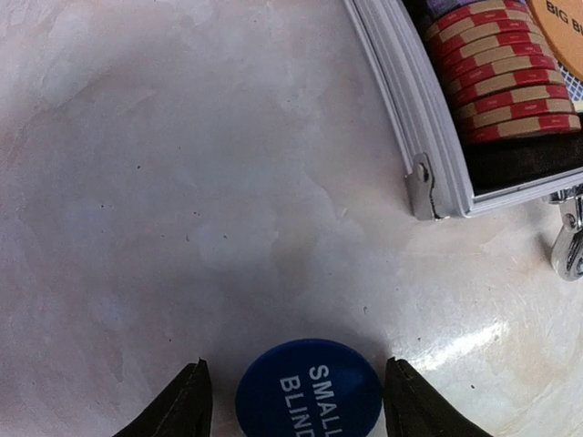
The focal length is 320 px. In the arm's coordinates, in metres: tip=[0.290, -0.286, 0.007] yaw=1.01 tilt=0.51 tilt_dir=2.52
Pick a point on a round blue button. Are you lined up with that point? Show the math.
Round blue button: pixel (308, 387)
Spot straight below the gripper: (296, 378)
Gap right in the picture ≈ 0.003 m
Gap up in the picture ≈ -0.001 m
Picture right, in the arm's axes = (cos(yaw), sin(yaw)) = (cos(1.01), sin(1.01)) = (0.532, 0.847)
Picture up, in the arm's axes = (-sin(yaw), cos(yaw)) = (-0.847, 0.532)
Move = gap right × picture right + gap up × picture up = 0.003 × (0.532, 0.847) + (-0.001) × (-0.847, 0.532) = (0.002, 0.002) m
Goal = tip + move = (0.290, -0.286) + (0.002, 0.002) = (0.292, -0.284) m
Distance to move = √(0.002² + 0.002²) = 0.003 m
Lined up (within 0.02 m)? 0.003 < 0.02, so yes
